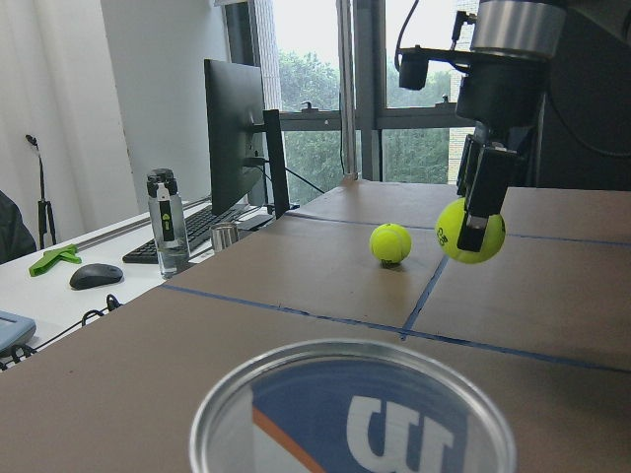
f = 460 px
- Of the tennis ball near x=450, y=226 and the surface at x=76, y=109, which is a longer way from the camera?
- The surface at x=76, y=109, it's more distant.
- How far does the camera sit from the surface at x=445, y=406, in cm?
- About 42.4 cm.
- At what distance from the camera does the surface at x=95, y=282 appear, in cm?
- Around 99.5 cm.
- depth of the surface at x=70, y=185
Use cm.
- Approximately 248.8 cm.
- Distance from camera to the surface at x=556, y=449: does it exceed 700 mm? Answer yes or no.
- no
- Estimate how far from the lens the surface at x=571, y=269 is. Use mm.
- The surface at x=571, y=269 sits about 697 mm away.
